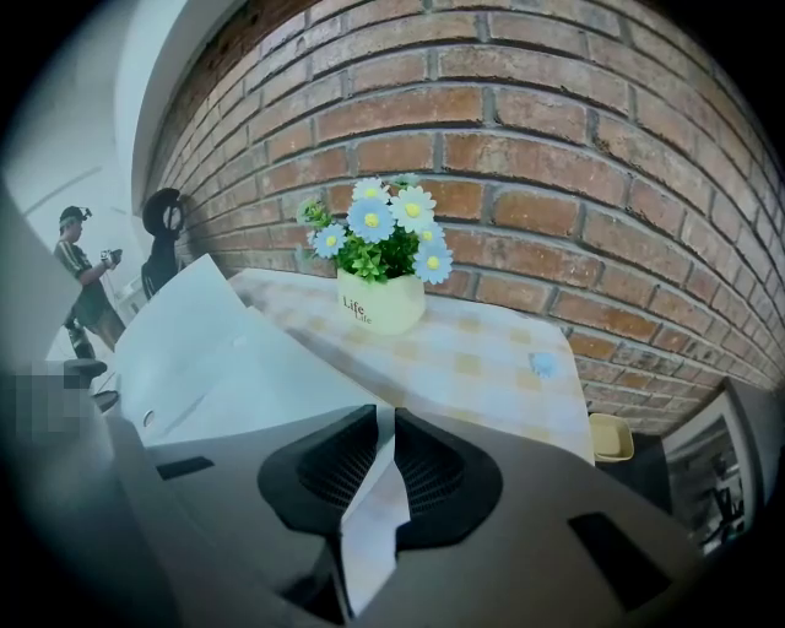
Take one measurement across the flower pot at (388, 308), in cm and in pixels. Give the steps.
Real size ~ 11.5 cm
Opposite edges: (339, 299), (423, 307)
Size in pixels = sqrt((423 - 339)**2 + (307 - 299)**2) = 84 px
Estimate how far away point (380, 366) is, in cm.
21.0
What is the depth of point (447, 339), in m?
0.232
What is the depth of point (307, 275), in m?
0.400
